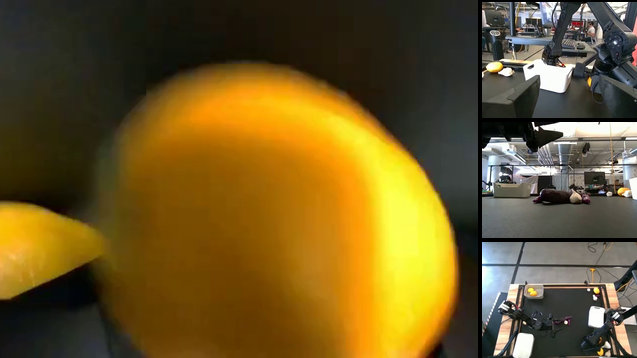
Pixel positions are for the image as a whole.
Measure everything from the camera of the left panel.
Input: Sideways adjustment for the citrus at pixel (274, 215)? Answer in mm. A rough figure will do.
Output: About 10 millimeters left.
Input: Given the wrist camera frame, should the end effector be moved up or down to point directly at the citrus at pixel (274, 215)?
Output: Head up to aim at the citrus at pixel (274, 215).
